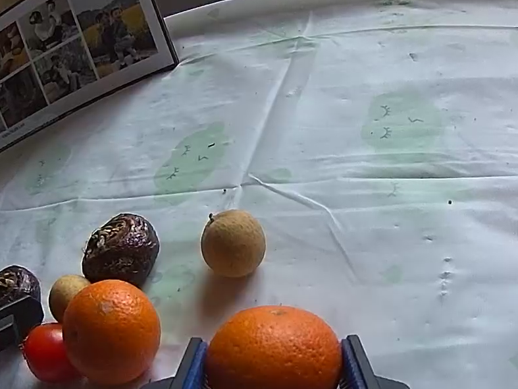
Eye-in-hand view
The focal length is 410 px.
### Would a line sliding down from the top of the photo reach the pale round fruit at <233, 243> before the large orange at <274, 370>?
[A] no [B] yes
[B]

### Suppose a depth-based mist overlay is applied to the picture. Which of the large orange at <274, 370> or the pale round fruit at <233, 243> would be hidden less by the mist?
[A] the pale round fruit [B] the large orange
[B]

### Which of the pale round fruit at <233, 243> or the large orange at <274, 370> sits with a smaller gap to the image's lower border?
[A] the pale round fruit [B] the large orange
[B]

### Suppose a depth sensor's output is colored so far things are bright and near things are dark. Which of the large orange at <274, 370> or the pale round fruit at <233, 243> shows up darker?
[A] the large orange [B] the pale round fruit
[A]

